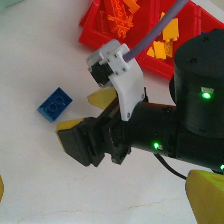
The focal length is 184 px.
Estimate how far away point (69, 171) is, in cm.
30.1
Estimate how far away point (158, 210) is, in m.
0.36
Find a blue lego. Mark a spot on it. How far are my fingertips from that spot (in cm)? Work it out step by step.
Where the fingertips would meet: pixel (93, 180), depth: about 9.4 cm
Blue lego: pixel (54, 104), depth: about 28.7 cm
Forward = object depth - fingertip depth = 28.7 - 9.4 = 19.3 cm
Right of the fingertips: about -5.8 cm
Down from the fingertips: about -4.6 cm
Straight-line distance = sqrt(forward^2 + right^2 + down^2) = sqrt(19.3^2 + (-5.8)^2 + (-4.6)^2) = 20.7 cm
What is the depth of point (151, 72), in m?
0.42
